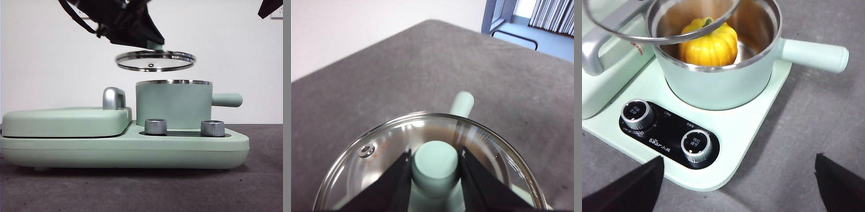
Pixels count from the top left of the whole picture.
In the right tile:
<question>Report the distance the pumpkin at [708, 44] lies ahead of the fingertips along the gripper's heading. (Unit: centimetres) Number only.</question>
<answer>21.5</answer>
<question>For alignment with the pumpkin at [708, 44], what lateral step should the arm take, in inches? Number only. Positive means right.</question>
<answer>-1.6</answer>
